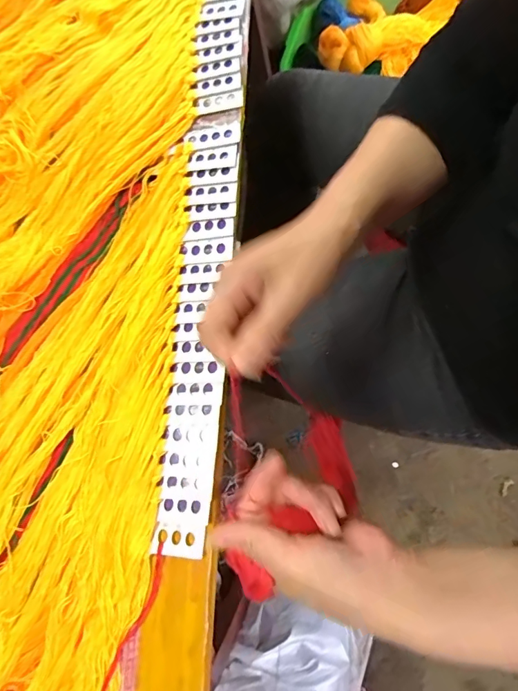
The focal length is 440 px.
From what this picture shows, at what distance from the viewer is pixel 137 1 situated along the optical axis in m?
0.492

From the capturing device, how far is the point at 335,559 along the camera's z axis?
11.17 inches

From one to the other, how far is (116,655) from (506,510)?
855mm

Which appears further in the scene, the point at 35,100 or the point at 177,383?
the point at 35,100

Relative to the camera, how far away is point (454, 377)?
1.512 ft

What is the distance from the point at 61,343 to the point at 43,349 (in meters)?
0.019

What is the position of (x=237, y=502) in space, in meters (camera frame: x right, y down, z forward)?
(-0.015, 0.110, 0.317)

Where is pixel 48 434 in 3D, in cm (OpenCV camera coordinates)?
(-19.9, 8.4, 42.8)

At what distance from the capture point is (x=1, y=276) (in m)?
0.445

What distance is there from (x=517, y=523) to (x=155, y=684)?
2.765 ft

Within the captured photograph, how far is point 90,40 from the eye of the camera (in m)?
0.497

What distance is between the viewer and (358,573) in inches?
10.94

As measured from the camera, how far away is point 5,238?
0.461 meters

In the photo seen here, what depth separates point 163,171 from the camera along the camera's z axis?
0.463m

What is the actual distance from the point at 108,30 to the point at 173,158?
18.4 cm

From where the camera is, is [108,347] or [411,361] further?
[411,361]

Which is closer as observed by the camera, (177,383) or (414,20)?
(177,383)

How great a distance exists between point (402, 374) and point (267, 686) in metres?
0.490

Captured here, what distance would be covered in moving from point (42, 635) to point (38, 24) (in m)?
0.633

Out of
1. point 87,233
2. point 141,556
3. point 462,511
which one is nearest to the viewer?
point 141,556

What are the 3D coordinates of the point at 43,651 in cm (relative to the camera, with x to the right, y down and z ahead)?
(-19.4, 27.6, 41.6)

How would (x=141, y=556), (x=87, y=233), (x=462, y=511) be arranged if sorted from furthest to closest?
(x=462, y=511) → (x=87, y=233) → (x=141, y=556)

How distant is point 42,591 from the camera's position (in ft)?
1.365
